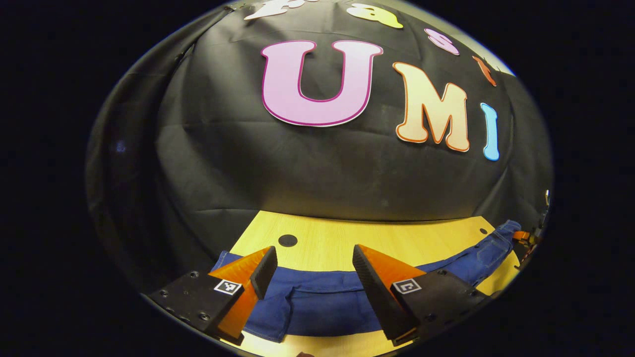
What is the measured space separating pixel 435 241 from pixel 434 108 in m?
0.461

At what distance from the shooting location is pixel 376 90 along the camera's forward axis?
299 millimetres

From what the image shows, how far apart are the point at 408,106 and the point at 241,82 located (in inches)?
16.58

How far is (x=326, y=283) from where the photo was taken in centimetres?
26.2

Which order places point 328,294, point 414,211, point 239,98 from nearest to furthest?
point 328,294 < point 239,98 < point 414,211

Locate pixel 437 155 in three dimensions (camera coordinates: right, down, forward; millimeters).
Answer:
(347, -83, 353)

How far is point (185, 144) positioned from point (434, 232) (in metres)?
0.900

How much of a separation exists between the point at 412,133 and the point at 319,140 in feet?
0.793

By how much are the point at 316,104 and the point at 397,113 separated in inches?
7.82

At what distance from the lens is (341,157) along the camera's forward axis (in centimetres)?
39.0

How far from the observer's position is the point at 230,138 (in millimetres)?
365

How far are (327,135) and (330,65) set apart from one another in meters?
0.202

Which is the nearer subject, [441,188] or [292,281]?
[292,281]

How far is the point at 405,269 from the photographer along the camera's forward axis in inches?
3.48

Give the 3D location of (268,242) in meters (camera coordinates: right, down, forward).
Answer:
(-0.132, 0.190, 0.392)

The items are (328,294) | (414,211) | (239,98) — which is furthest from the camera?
(414,211)

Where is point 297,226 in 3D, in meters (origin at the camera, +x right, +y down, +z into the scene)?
(-0.060, 0.162, 0.475)

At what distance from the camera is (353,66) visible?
10.66 inches

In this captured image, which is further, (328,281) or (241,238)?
(241,238)

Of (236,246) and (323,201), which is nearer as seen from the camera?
(236,246)

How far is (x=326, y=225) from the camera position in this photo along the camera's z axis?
491mm

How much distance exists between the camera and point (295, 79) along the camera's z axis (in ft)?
0.958

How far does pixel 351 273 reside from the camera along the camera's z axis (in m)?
0.294
